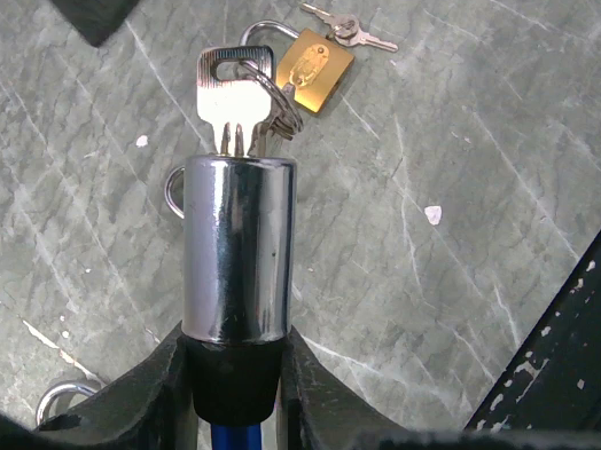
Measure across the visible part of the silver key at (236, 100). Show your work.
Real span ≈ 1.7 cm
Edge pixels: (196, 99), (271, 102)
Apparent span = √((271 - 196)² + (102 - 99)²) = 75 px
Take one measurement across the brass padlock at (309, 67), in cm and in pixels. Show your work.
Real span ≈ 3.2 cm
Edge pixels: (287, 51), (336, 86)
Apparent span = √((336 - 287)² + (86 - 51)²) = 60 px
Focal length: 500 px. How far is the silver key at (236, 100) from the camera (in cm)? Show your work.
Distance from the camera = focal length · real span / apparent span = 500 · 1.7 / 75 = 11.3 cm
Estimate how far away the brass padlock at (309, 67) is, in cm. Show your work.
Distance from the camera = focal length · real span / apparent span = 500 · 3.2 / 60 = 26.7 cm
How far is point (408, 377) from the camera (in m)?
0.25
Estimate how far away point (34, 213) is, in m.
0.27
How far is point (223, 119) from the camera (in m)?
0.11
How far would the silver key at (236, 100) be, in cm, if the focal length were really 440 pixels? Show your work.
Distance from the camera = focal length · real span / apparent span = 440 · 1.7 / 75 = 10.0 cm
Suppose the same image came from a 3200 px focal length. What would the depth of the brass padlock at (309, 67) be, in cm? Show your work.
Distance from the camera = focal length · real span / apparent span = 3200 · 3.2 / 60 = 170.7 cm
